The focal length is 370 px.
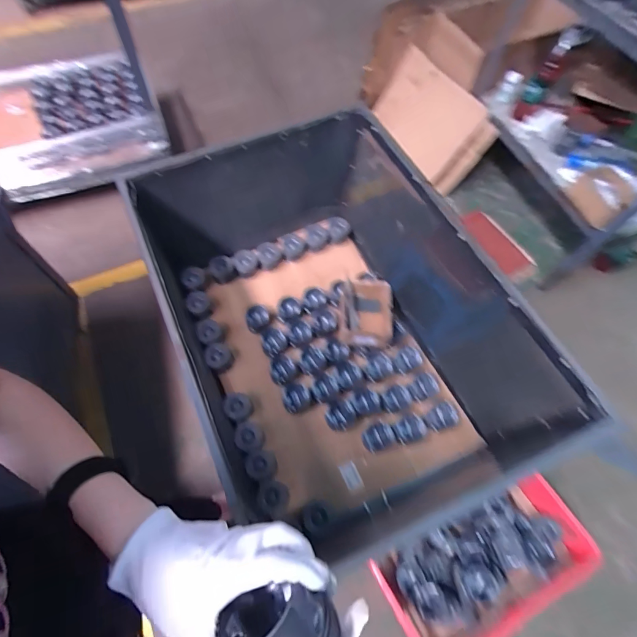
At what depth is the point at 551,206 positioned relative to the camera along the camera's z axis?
194.3 cm

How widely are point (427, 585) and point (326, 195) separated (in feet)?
4.445

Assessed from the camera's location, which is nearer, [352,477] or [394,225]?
[352,477]

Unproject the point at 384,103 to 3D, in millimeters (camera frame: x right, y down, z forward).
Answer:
(339, -1141, 2076)

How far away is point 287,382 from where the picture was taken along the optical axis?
1186 mm

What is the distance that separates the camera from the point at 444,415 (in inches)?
46.27

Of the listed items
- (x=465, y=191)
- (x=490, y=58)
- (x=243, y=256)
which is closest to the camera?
(x=243, y=256)

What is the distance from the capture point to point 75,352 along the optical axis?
51.70 inches

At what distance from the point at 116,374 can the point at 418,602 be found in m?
1.312

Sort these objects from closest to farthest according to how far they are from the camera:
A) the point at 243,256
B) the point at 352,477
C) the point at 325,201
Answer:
the point at 352,477 → the point at 243,256 → the point at 325,201

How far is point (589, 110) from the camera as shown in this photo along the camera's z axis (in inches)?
61.96

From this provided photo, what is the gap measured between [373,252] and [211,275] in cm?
61.7

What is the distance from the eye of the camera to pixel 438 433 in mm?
1190

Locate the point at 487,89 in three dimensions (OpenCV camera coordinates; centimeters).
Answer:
(75.3, -103.1, 180.7)

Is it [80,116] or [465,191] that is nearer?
[80,116]

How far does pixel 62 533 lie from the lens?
44.4cm

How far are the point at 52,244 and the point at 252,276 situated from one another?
1013 millimetres

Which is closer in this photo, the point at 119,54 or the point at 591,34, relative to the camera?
the point at 591,34

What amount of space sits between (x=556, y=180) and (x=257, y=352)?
1.274 meters

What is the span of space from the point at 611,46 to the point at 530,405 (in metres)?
1.259

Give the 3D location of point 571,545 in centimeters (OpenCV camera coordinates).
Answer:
(74.1, 67.6, 113.2)

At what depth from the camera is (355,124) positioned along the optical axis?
120.8 centimetres

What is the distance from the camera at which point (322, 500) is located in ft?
3.515
